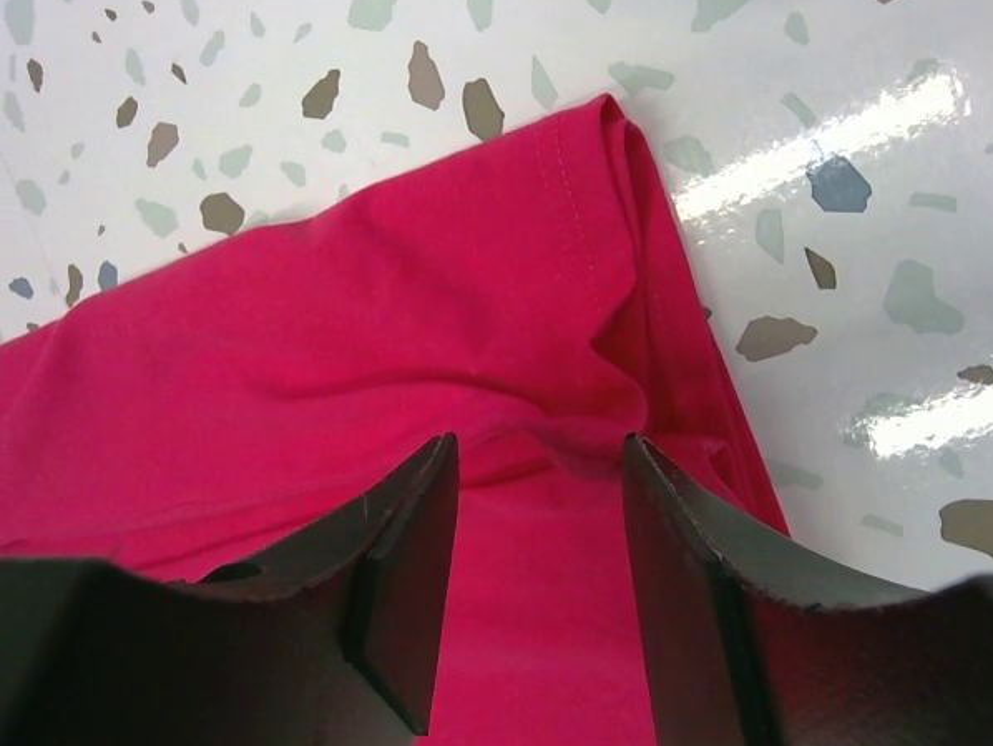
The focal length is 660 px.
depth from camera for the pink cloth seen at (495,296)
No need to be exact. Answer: 20 centimeters
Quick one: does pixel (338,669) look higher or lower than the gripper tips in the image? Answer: lower
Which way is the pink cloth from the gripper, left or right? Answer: left
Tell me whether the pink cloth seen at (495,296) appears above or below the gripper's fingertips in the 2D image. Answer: above
